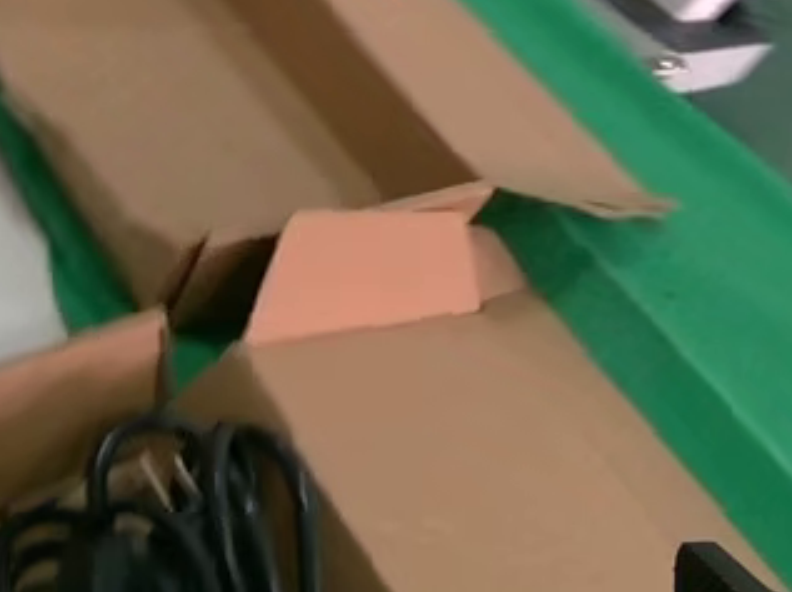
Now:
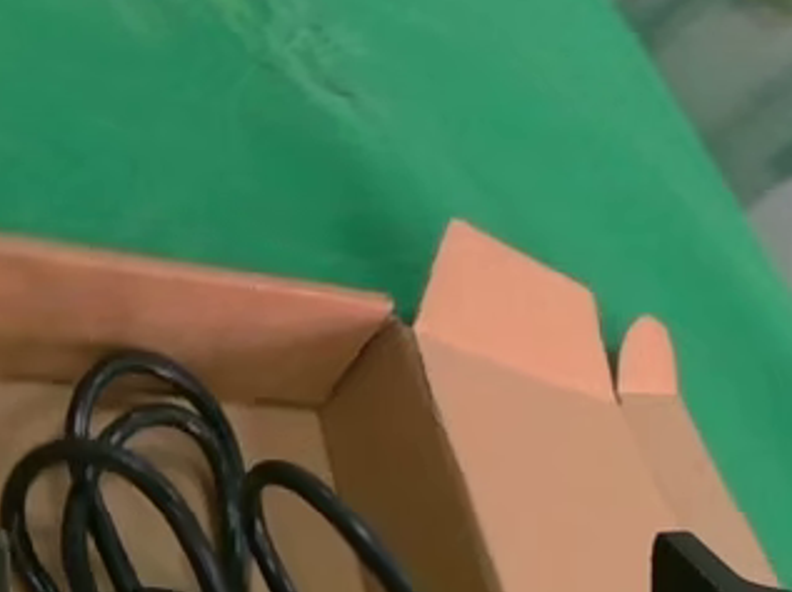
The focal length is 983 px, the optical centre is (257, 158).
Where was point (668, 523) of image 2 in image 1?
[426, 16]
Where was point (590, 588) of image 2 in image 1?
[376, 12]
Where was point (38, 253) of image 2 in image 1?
out of view
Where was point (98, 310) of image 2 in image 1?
out of view
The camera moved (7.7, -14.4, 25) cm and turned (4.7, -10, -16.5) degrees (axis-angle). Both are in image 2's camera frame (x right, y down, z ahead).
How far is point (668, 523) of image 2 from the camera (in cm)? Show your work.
Same point in image 1: (426, 16)
Lens distortion: small
Without the rotation = (426, 16) rotated by (-4.7, 10, 16.5) degrees = (630, 173)
Disparity in y = 173 - 523 = -350 px
Pixels from centre = 173 - 158 = 15 px
Depth = (focal length * move down - pixels from centre * move ahead) / disparity = (983 * (-14.4) - 15 * 25) / (-350) = (-14155.2 - 375) / (-350) = -14530.2 / (-350) = 41.5 cm
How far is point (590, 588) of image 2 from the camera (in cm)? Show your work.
Same point in image 1: (376, 12)
Lens distortion: small
Without the rotation = (376, 12) rotated by (-4.7, 10, 16.5) degrees = (579, 155)
Disparity in y = 155 - 588 = -433 px
Pixels from centre = 155 - 158 = -3 px
Depth = (focal length * move down - pixels from centre * move ahead) / disparity = (983 * (-14.4) - (-3) * 25) / (-433) = (-14155.2 - (-75)) / (-433) = -14080.2 / (-433) = 32.5 cm
